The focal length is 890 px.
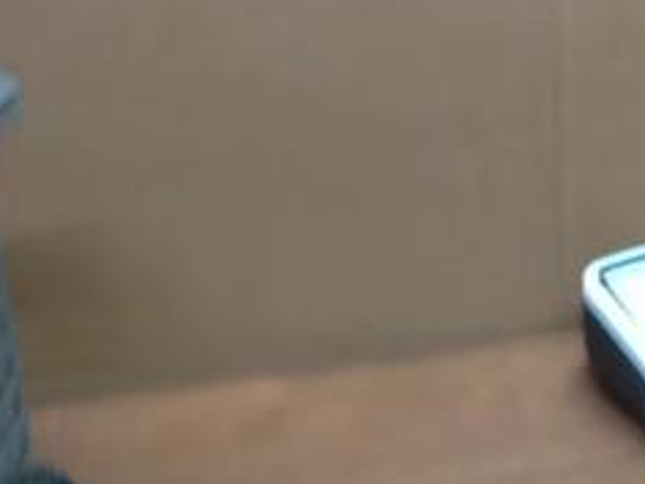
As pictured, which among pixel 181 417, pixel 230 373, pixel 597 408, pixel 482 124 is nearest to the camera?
pixel 597 408

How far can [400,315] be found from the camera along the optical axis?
2.344 ft

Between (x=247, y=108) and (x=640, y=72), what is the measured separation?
0.290 meters

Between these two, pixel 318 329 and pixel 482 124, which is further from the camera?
pixel 318 329

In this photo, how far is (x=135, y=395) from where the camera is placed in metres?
0.735

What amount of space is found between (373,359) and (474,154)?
0.614 feet

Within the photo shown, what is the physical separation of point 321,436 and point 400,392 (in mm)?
71

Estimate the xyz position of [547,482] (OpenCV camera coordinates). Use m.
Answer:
(0.142, 0.153, 0.552)

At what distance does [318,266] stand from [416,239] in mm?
78

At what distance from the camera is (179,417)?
69.5 centimetres

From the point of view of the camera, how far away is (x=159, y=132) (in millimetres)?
667

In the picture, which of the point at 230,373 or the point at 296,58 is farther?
the point at 230,373

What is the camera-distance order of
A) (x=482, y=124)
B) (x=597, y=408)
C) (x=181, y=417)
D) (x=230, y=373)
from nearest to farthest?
(x=597, y=408) < (x=482, y=124) < (x=181, y=417) < (x=230, y=373)

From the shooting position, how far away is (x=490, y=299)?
0.706 metres

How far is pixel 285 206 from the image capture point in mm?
684

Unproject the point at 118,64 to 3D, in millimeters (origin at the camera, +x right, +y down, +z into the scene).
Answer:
(-136, -123, 648)

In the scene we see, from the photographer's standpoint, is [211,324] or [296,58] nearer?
[296,58]

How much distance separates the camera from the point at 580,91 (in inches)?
25.06

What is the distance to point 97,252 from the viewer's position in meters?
0.705

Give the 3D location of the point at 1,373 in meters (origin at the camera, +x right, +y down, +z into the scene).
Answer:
(-0.151, 0.063, 0.473)

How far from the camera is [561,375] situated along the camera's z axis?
0.658m

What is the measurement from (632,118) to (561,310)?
16.8cm

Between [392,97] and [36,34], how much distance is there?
24.2 centimetres
